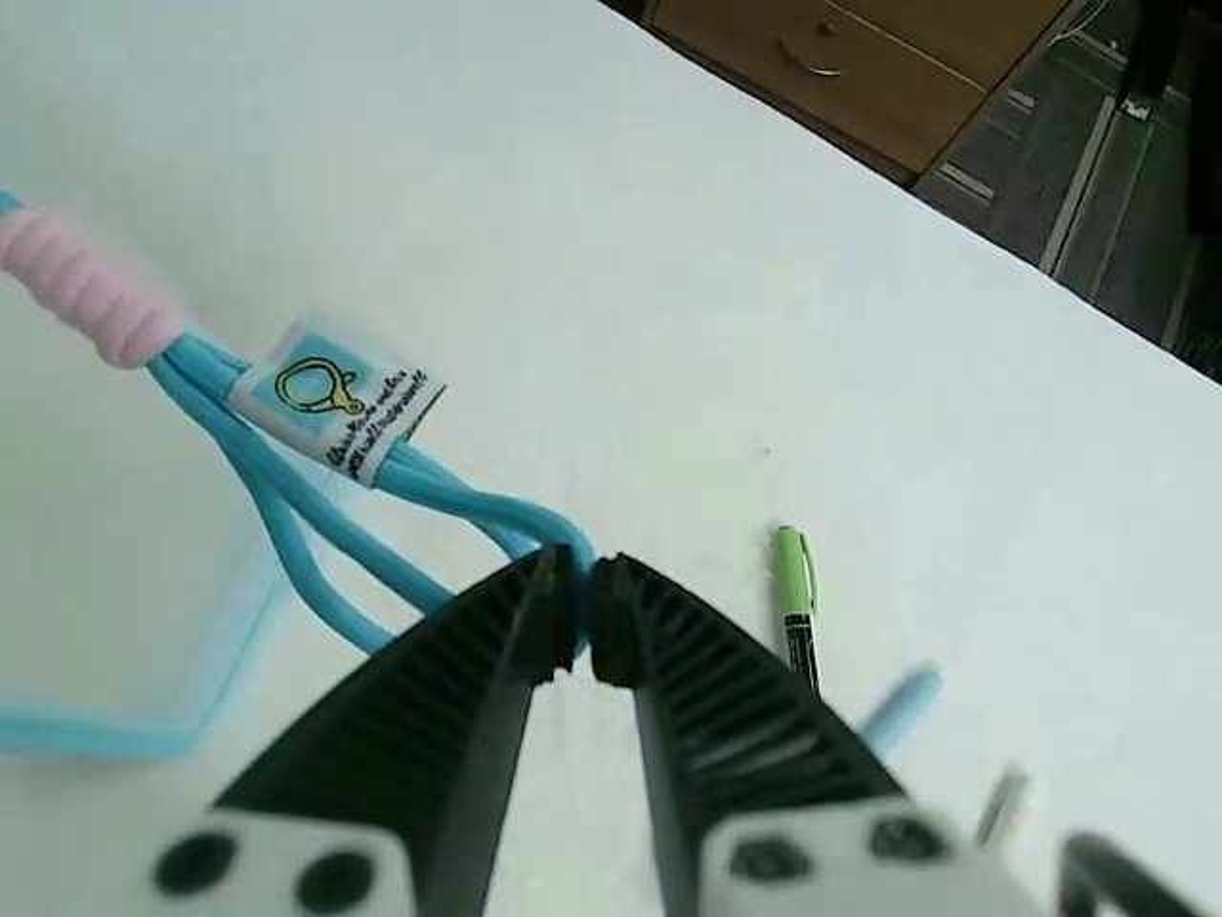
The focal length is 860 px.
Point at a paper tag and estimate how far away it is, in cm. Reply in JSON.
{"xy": [337, 400], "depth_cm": 16.8}
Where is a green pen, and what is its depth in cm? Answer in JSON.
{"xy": [791, 553], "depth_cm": 38.4}
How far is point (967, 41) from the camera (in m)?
1.160
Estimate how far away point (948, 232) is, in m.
0.473
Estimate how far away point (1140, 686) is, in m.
0.400
